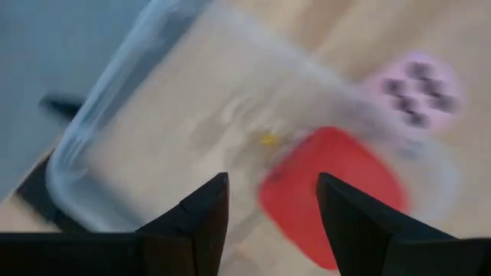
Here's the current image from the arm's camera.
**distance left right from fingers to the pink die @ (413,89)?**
Right: 20 centimeters.

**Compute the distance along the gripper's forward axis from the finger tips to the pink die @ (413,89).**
About 22 centimeters.

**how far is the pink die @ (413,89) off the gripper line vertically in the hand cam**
Up: 1 centimeter.

